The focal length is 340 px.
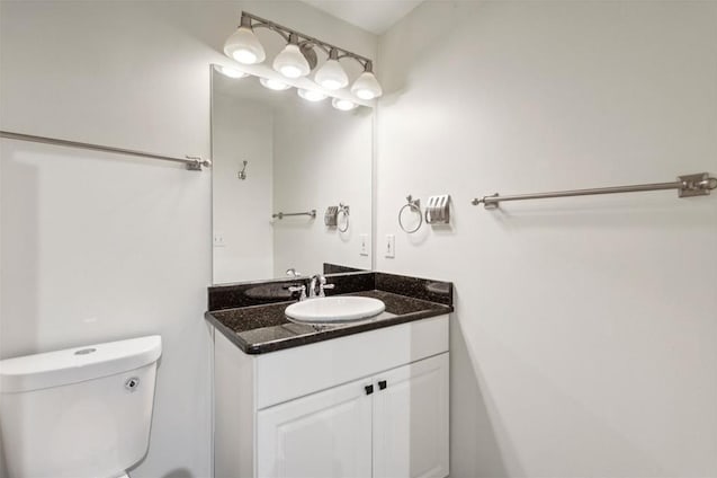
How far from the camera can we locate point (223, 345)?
1.29 metres

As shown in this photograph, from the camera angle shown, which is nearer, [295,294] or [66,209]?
[66,209]

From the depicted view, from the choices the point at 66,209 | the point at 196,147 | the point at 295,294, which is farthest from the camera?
the point at 295,294

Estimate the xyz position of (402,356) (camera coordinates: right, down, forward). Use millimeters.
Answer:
(177, 475, 1365)

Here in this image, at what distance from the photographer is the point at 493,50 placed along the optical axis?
1.39 metres

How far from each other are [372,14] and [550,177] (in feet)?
4.14

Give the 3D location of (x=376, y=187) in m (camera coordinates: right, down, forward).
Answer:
(0.10, -0.29, 1.93)

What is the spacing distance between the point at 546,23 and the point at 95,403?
1.95 meters

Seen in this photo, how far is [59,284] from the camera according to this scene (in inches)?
43.7

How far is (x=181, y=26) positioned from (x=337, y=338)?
136cm

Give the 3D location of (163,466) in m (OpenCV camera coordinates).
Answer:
(-0.75, 0.87, 1.30)

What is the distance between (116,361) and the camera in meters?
1.04

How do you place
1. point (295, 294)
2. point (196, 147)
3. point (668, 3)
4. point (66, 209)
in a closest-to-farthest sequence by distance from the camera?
point (668, 3) → point (66, 209) → point (196, 147) → point (295, 294)

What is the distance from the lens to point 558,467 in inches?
46.9

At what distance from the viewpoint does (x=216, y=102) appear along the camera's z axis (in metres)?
1.44

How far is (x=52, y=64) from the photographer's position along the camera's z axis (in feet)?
3.62

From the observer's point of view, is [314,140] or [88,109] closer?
[88,109]

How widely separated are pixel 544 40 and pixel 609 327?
1022 millimetres

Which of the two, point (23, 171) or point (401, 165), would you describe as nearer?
point (23, 171)

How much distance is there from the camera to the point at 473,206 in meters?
1.46

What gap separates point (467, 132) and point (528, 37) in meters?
0.39

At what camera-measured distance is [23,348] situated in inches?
41.4

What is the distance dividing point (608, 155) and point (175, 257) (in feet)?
5.15
